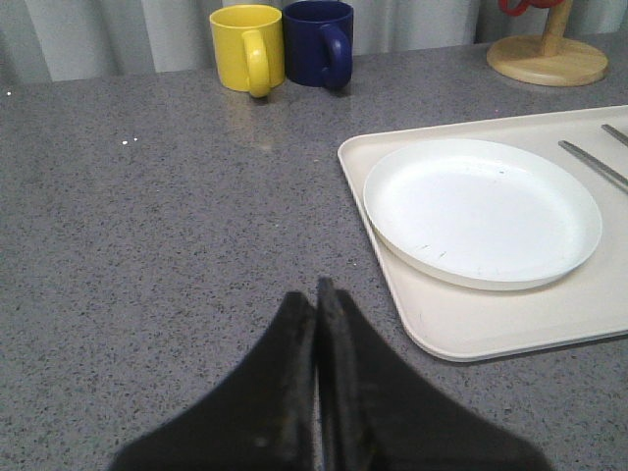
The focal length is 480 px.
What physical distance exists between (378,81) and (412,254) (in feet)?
1.102

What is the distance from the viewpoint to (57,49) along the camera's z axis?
63.0 centimetres

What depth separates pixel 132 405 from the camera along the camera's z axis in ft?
0.938

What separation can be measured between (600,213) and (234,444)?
0.398 meters

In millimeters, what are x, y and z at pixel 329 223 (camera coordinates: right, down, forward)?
(12, 8, 409)

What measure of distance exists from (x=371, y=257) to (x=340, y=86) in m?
0.292

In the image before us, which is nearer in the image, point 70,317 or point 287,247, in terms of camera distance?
point 70,317

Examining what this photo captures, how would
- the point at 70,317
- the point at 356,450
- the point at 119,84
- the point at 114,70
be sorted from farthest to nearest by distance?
the point at 114,70 → the point at 119,84 → the point at 70,317 → the point at 356,450

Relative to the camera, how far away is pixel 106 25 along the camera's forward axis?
64.3 centimetres

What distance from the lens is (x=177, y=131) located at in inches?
21.11

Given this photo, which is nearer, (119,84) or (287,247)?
(287,247)

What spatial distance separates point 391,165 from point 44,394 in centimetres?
32.4

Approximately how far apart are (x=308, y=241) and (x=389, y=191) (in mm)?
94

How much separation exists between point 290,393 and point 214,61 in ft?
2.193

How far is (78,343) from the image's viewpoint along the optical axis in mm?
321

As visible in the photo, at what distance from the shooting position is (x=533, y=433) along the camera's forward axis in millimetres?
267

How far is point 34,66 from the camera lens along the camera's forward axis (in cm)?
65.1

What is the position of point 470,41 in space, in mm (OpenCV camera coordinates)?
(230, -254, 715)

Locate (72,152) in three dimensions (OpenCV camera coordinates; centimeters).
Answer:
(-25.4, -6.4, 50.7)

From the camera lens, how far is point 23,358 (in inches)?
12.31

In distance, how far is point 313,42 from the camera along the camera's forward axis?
1.896ft

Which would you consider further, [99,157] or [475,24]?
[475,24]

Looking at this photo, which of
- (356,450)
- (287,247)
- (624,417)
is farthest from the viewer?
(287,247)
